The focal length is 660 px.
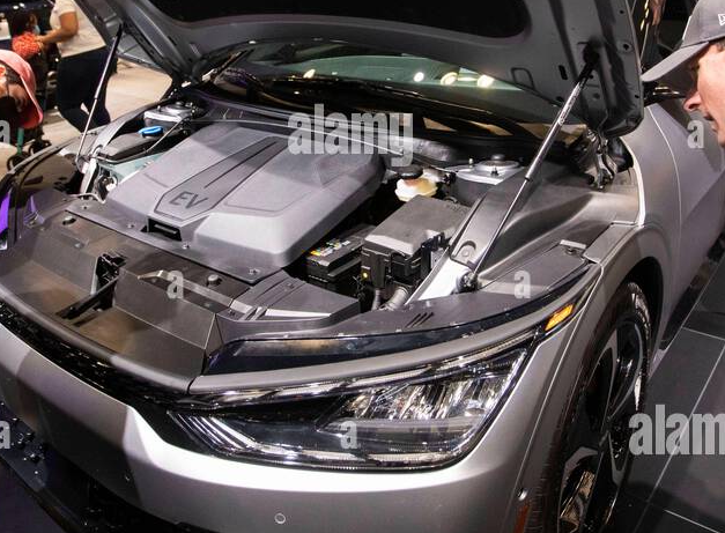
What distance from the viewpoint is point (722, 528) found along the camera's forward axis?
2064 mm

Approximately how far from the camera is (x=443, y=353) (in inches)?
51.5

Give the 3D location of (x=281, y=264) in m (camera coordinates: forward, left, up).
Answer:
(1.70, 0.21, 0.01)

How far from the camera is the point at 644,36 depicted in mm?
2336

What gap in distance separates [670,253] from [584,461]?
72 centimetres

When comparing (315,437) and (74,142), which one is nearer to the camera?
(315,437)

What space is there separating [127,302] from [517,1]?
49.5 inches

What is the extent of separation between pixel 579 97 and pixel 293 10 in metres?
1.03

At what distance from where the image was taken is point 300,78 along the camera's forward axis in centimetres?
244

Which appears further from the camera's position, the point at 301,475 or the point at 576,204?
the point at 576,204

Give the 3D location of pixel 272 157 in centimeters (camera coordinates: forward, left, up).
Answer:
(206, 29, 35)

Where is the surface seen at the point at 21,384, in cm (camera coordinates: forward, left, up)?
(155, 79, -26)

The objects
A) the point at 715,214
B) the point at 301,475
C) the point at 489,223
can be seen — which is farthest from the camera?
the point at 715,214

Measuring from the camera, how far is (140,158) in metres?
2.32

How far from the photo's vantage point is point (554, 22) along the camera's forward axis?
5.55ft

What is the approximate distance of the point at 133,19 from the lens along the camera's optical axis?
8.05ft

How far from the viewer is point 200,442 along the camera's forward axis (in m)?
1.32

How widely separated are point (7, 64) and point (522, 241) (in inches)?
58.7

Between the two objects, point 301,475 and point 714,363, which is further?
point 714,363

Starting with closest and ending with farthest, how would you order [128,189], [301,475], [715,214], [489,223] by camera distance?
[301,475]
[489,223]
[128,189]
[715,214]

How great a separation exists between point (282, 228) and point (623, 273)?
2.86ft

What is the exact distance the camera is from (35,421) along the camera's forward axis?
1564 millimetres

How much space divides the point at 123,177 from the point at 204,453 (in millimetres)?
1265
